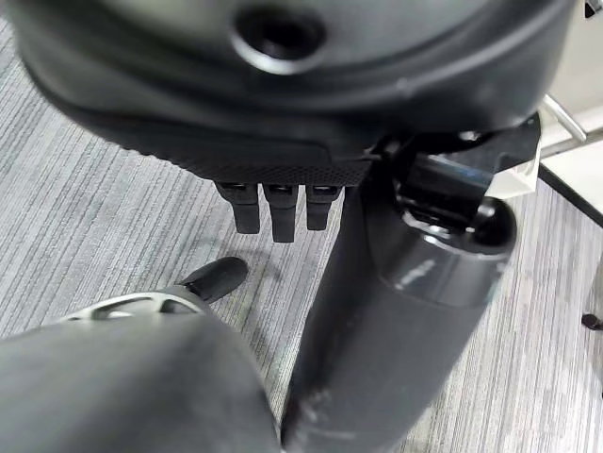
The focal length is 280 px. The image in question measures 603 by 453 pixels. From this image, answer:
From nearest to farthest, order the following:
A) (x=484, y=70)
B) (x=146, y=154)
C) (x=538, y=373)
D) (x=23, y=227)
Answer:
1. (x=484, y=70)
2. (x=146, y=154)
3. (x=23, y=227)
4. (x=538, y=373)

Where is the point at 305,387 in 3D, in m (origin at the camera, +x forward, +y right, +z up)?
(0.104, -0.003, -0.054)

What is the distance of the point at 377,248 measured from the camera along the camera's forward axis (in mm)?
72

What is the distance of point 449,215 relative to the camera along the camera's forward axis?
6.8cm

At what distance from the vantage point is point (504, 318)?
925 millimetres

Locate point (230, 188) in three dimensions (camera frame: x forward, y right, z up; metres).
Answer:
(0.111, -0.033, 0.019)

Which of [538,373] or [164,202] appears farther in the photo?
[538,373]

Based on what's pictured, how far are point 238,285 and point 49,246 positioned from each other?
338 millimetres

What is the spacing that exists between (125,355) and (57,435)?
5.0 centimetres

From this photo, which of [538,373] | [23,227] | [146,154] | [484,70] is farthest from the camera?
[538,373]

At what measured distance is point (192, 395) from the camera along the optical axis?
11.7 cm

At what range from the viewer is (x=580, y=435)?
40.34 inches

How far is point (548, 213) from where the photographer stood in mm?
1052

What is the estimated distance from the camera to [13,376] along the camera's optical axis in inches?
3.57

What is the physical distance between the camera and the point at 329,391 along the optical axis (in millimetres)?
95

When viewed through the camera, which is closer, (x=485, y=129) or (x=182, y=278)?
(x=485, y=129)

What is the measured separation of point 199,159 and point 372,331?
0.063m

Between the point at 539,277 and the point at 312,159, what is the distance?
4.063 ft

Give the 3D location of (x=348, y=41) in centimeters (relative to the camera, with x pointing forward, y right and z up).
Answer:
(4.4, 0.5, 3.0)

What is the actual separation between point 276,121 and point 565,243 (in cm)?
139.4

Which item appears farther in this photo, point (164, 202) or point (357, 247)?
point (164, 202)

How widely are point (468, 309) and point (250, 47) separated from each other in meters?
0.072

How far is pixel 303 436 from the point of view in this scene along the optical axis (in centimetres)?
12.0
